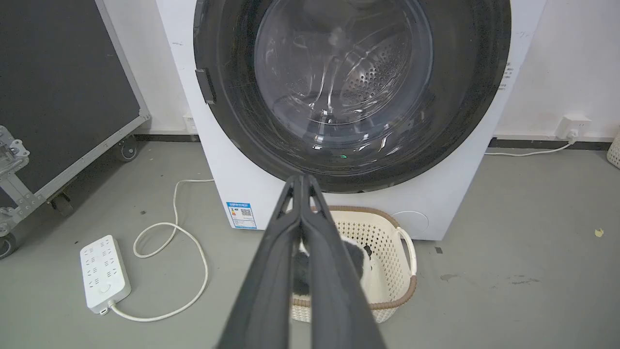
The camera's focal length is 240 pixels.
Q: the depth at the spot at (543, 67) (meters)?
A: 0.81 meters
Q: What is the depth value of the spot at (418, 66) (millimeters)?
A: 408 millimeters
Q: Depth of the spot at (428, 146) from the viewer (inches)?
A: 17 inches
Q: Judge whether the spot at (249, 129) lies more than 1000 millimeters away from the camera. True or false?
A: False
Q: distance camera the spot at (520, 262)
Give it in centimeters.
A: 61 centimeters
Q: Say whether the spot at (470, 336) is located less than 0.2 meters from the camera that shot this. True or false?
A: False
